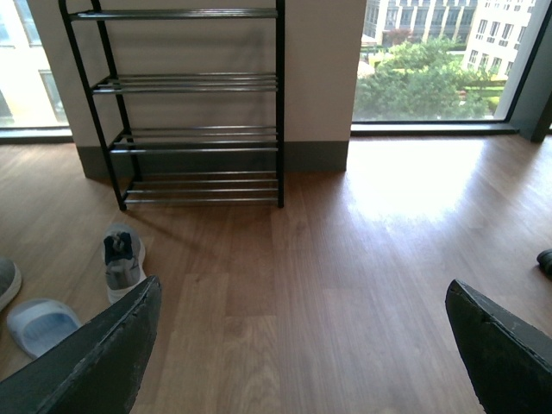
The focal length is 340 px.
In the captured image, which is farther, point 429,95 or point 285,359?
point 429,95

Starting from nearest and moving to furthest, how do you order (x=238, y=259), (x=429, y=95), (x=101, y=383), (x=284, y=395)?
(x=101, y=383)
(x=284, y=395)
(x=238, y=259)
(x=429, y=95)

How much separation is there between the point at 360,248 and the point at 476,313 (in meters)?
0.83

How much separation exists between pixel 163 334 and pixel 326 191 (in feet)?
2.24

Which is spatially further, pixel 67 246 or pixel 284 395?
pixel 67 246

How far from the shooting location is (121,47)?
3.111 feet

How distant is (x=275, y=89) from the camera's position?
916 millimetres

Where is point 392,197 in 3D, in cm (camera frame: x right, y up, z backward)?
(38.0, 4.3, -111.9)

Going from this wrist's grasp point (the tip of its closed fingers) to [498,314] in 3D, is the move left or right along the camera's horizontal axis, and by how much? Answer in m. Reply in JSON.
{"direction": "right", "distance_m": 0.045}

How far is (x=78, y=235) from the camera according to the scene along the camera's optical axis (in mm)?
914

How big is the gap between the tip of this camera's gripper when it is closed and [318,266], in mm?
750

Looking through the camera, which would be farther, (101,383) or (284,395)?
(284,395)

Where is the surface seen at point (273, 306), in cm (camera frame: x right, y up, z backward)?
(-0.5, -20.5, -73.5)

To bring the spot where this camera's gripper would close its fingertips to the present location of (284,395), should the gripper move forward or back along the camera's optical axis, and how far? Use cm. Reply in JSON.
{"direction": "forward", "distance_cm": 48.2}

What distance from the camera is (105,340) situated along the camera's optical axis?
71 millimetres

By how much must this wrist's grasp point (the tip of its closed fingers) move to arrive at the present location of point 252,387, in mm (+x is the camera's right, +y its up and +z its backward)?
(-50, -284, -493)

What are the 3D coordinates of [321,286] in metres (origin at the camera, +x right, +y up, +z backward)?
(0.102, -0.173, -0.783)

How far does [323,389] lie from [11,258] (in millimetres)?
800

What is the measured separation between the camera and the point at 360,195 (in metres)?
1.13

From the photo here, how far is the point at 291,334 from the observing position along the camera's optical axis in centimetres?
68.0

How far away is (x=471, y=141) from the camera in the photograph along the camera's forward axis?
5.037ft

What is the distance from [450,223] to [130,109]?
103.4 cm

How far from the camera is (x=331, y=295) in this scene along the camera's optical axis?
2.506 feet

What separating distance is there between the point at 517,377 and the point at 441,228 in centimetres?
99.5

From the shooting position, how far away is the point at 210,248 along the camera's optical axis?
89.0 centimetres

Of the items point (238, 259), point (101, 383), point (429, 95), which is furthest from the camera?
point (429, 95)

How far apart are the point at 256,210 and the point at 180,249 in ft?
0.88
